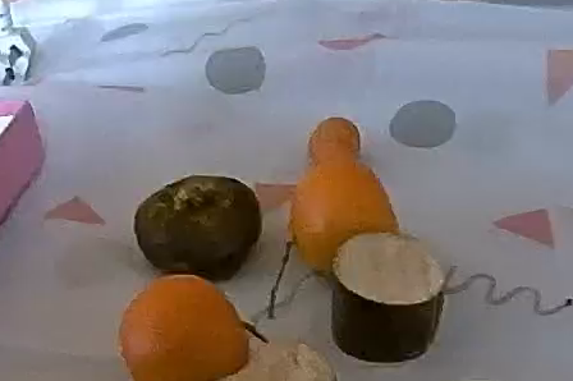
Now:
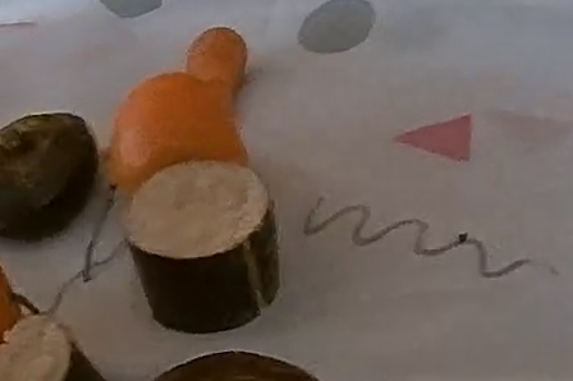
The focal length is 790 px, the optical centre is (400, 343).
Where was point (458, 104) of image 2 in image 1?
[534, 199]
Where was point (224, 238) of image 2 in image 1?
[420, 293]
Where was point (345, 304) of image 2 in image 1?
[491, 347]
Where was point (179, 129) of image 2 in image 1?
[361, 207]
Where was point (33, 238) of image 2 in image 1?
[209, 281]
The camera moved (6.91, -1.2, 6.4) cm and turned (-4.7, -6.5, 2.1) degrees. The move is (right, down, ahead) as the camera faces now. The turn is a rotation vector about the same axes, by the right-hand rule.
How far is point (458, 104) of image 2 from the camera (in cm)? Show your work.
Same point in image 1: (534, 199)
Lens distortion: too large to triangulate
Depth by eye ≈ 23.4 cm
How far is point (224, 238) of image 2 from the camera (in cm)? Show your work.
Same point in image 1: (420, 293)
Lens distortion: small
Corrected for the turn = (420, 293) rotated by (4.7, 6.5, -2.1) degrees = (508, 224)
Shift in x = 508 − 224 = 284 px
Pixels from centre = 508 − 400 = 108 px
Depth = (focal length × move right − pixels from centre × move ahead) ÷ shift = (790 × 6.91 − 108 × 6.4) ÷ 284 = (5458.9 − 691.2) ÷ 284 = 4767.7 ÷ 284 = 16.8 cm
